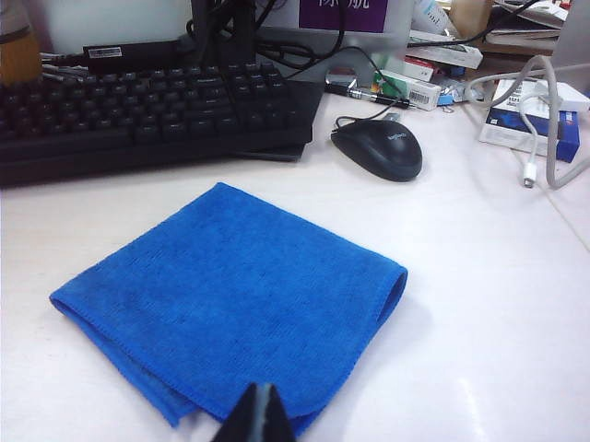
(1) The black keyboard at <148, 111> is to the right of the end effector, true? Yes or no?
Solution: No
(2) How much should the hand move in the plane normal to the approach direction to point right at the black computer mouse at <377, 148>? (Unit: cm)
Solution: 7.6 cm to the right, 5.1 cm down
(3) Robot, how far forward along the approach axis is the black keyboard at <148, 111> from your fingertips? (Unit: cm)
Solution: Roughly 33.7 cm
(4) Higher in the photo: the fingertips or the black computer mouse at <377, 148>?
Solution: The black computer mouse at <377, 148>
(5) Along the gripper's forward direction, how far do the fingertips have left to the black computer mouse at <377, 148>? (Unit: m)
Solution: Roughly 0.314 m
